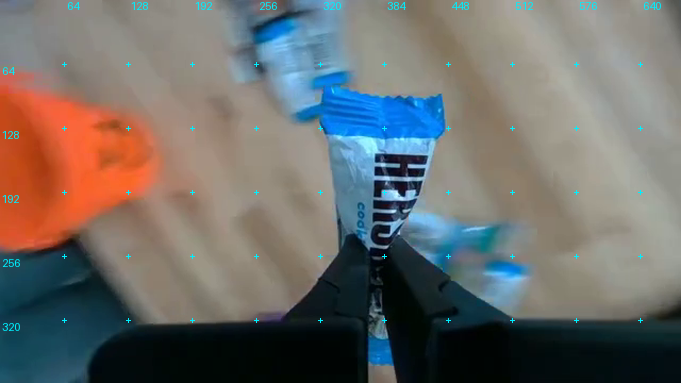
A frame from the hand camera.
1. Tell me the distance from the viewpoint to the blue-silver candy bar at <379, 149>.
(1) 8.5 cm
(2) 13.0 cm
(1)
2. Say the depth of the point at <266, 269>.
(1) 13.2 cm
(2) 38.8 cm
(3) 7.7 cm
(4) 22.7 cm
(2)
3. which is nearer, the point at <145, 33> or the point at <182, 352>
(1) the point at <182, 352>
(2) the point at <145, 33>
(1)
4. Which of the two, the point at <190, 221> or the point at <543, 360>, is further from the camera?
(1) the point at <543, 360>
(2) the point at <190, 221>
(2)
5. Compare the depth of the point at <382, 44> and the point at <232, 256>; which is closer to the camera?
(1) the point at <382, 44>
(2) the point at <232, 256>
(1)
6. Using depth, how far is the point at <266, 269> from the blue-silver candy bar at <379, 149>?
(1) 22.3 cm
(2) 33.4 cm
(2)
